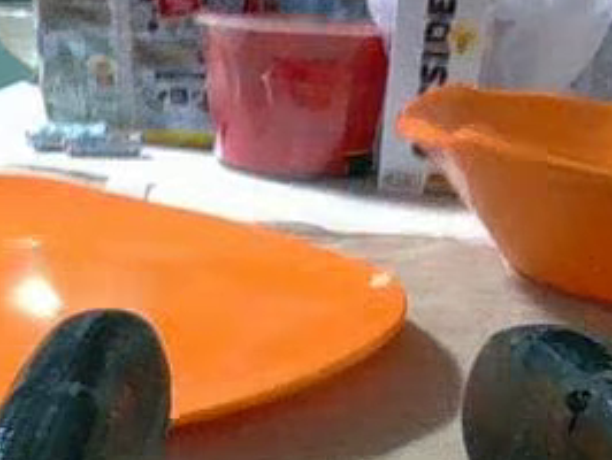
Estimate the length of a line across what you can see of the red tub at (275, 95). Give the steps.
True span: about 10.0 cm
Edges: (208, 95), (383, 95)
Span in the image = 383 - 208 = 175 px
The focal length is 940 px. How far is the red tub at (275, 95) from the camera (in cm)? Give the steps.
Distance from the camera = focal length * true span / span in the image = 940 * 10.0 / 175 = 53.7 cm
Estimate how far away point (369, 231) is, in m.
0.421
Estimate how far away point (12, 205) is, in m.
0.376
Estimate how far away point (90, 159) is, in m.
0.552
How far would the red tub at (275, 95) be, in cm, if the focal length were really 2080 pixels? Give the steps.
Distance from the camera = focal length * true span / span in the image = 2080 * 10.0 / 175 = 118.9 cm
